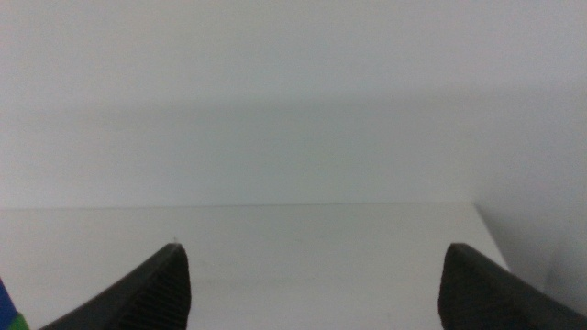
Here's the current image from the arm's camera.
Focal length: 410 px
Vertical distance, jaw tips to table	27.3 centimeters
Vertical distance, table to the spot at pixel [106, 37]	27.1 centimeters
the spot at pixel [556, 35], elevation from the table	24.3 centimeters
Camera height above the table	35.5 centimeters
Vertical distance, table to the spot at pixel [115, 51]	25.2 centimeters
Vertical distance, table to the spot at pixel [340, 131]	12.3 centimeters
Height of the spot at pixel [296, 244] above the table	0.0 centimeters
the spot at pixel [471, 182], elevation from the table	3.6 centimeters
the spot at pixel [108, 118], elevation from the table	15.6 centimeters
